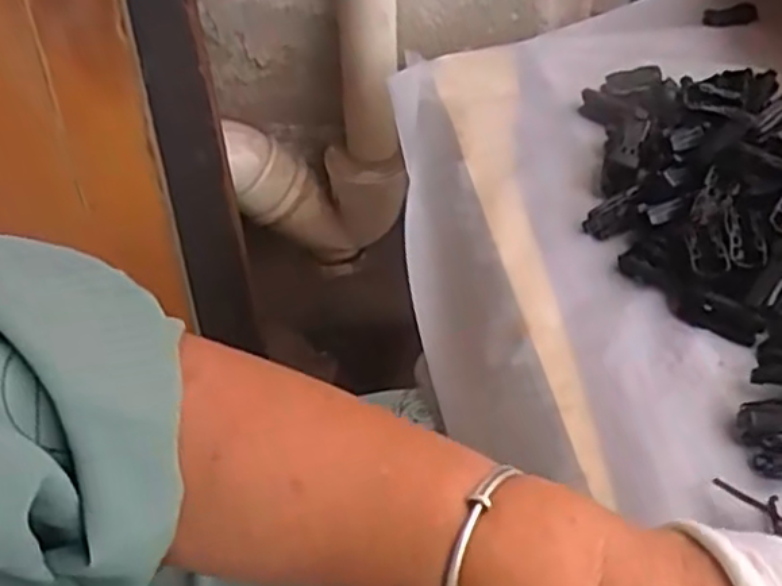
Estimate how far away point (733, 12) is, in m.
0.721
